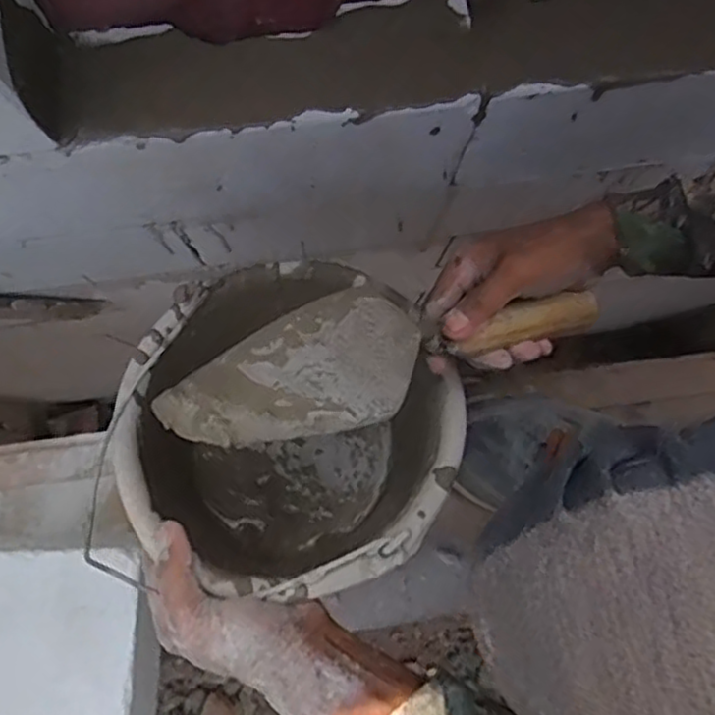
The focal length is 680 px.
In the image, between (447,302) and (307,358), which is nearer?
(307,358)

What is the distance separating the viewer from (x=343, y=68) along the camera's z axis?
1.685ft

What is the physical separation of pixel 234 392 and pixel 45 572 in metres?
0.259

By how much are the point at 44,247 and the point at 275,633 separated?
486 mm

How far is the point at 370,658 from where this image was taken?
1.492 feet

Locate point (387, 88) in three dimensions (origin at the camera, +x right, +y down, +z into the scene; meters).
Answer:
(0.024, -0.217, 0.522)

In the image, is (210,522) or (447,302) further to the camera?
(210,522)

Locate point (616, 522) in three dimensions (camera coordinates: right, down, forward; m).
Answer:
(0.089, 0.055, 0.248)

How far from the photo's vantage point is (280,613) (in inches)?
17.48

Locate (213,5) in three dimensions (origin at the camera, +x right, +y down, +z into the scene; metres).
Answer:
(-0.108, -0.264, 0.475)

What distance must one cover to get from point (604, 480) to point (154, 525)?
30.2cm

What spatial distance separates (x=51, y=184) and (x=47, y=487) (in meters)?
0.281

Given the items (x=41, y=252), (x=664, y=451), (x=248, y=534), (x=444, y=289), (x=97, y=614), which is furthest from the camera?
(x=41, y=252)

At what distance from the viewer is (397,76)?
519mm

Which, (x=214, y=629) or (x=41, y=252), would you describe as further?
(x=41, y=252)

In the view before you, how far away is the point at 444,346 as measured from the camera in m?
0.446

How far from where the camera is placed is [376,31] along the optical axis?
0.505 meters

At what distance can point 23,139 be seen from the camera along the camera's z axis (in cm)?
46.1

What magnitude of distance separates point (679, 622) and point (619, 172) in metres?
0.594

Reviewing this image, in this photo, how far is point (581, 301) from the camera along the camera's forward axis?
472mm

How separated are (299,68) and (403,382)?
0.271 metres

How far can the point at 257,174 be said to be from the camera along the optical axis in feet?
1.949

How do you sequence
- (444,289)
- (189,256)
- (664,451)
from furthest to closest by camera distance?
(189,256)
(444,289)
(664,451)
